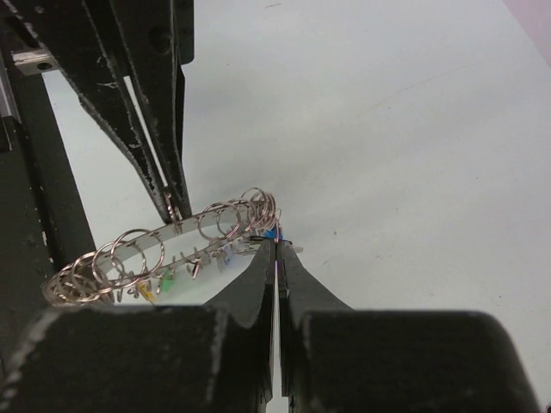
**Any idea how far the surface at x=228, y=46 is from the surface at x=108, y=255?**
About 376 mm.

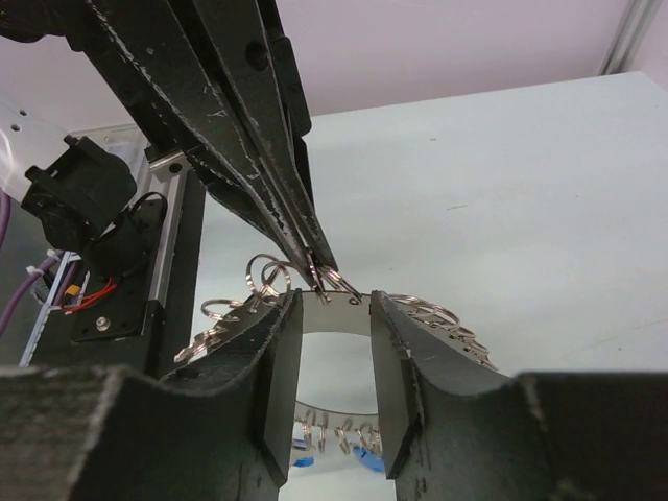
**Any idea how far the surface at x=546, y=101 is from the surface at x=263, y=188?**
About 613 mm.

